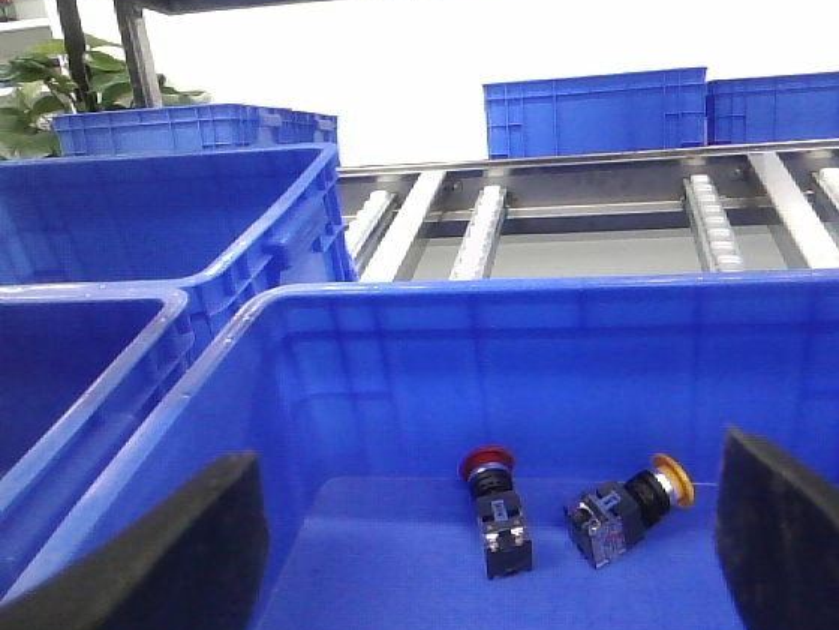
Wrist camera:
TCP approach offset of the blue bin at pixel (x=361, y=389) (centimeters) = 36
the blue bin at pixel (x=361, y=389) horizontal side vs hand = left
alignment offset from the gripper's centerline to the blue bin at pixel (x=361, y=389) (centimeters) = 8 to the left, then 17 down
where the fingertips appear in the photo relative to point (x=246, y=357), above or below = below
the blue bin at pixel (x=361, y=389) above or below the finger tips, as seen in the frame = above
